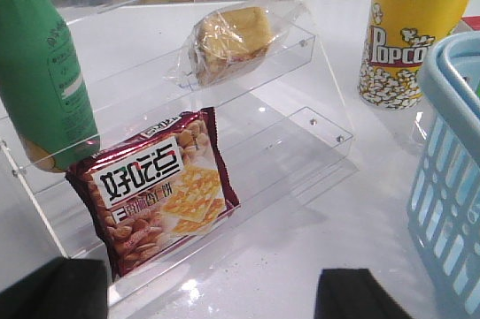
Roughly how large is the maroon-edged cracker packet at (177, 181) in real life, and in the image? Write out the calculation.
Physical size ≈ 13.7 cm
Endpoints: (93, 222), (223, 159)
Size in the image = √((223 − 93)² + (222 − 159)²) = 144 px
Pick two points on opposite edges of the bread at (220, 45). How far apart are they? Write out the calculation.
Physical size ≈ 8.2 cm
Endpoints: (189, 55), (270, 31)
Size in the image = √((270 − 189)² + (55 − 31)²) = 84 px
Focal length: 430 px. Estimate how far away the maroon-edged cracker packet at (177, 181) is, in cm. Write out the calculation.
Depth = focal length × physical size ÷ size in the image = 430 × 13.7 ÷ 144 = 40.9 cm
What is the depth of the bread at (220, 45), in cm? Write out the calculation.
Depth = focal length × physical size ÷ size in the image = 430 × 8.2 ÷ 84 = 42.0 cm
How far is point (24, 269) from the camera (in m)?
0.435
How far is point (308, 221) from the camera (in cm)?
46.6
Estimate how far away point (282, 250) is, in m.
0.441
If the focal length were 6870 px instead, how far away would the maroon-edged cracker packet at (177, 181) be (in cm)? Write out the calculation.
Depth = focal length × physical size ÷ size in the image = 6870 × 13.7 ÷ 144 = 653.6 cm
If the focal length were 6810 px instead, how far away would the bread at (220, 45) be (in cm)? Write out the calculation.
Depth = focal length × physical size ÷ size in the image = 6810 × 8.2 ÷ 84 = 664.8 cm
